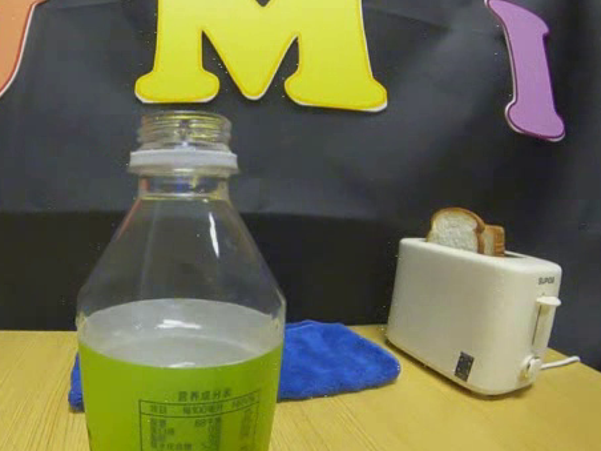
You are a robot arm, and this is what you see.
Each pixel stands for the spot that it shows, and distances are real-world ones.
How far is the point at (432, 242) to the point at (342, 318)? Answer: 16.4 cm
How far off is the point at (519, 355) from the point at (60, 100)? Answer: 58.9 cm
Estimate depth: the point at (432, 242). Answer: 49.4 cm
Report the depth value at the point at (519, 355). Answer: 35.7 cm
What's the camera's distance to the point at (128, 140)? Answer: 45.8 cm
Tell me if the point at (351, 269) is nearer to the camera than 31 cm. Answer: no
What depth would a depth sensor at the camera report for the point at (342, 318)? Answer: 54.6 cm
